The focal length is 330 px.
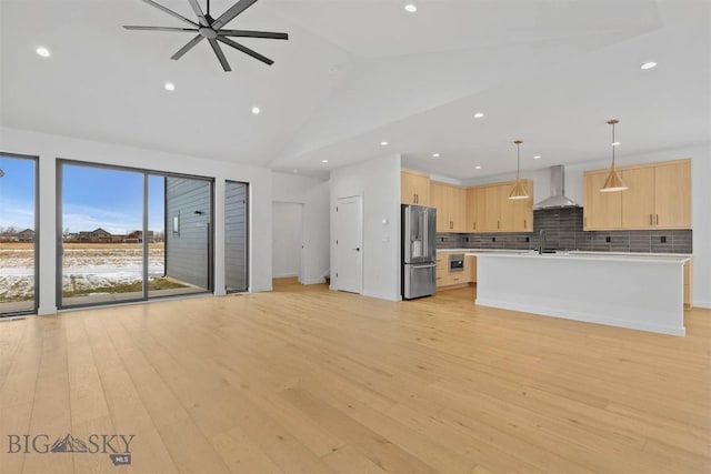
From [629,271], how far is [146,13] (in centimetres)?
653

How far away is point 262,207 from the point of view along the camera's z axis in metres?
7.36

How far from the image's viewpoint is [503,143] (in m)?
5.55

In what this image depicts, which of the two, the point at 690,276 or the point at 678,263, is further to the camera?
the point at 690,276

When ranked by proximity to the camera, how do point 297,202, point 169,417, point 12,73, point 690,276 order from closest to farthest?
1. point 169,417
2. point 12,73
3. point 690,276
4. point 297,202

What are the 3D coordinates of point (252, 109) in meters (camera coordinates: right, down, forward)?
(-1.70, -2.12, 5.54)

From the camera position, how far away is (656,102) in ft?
12.7

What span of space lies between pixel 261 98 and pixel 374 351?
4259 mm

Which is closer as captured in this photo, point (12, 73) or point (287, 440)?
point (287, 440)

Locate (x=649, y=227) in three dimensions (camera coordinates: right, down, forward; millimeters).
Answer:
(5184, -176, 5891)

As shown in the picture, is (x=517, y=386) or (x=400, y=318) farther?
(x=400, y=318)

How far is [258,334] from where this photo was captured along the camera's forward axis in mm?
3947

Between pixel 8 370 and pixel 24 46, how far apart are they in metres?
3.53

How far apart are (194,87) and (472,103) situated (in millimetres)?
3866

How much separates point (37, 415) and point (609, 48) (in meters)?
5.05

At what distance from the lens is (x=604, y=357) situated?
3176 millimetres

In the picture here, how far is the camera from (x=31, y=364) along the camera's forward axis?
2998 mm

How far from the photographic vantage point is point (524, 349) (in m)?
3.43

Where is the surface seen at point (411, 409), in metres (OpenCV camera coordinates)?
(0.37, 1.15, 2.23)

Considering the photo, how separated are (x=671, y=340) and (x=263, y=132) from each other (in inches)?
258

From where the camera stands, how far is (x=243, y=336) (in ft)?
12.7

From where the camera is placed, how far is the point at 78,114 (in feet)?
15.8

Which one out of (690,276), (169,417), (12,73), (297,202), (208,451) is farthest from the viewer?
(297,202)
